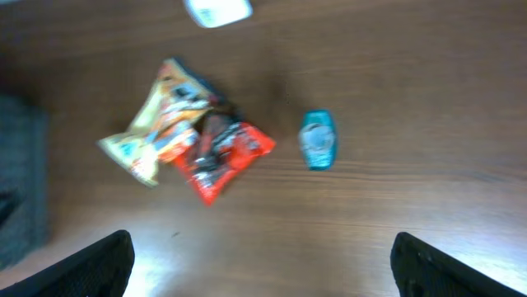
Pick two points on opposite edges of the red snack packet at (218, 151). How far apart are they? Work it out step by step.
Actual span ~ 14.6 cm
Edges: (187, 179), (249, 125)
Span in pixels = sqrt((249 - 187)**2 + (179 - 125)**2) = 82 px
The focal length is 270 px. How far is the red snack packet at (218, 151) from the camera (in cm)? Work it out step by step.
Depth = focal length * actual span / span in pixels = 270 * 14.6 / 82 = 48.1 cm
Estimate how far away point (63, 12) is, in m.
0.588
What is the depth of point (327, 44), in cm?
43.7
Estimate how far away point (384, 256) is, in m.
0.410
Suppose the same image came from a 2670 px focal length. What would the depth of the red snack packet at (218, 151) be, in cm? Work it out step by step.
Depth = focal length * actual span / span in pixels = 2670 * 14.6 / 82 = 475.4 cm
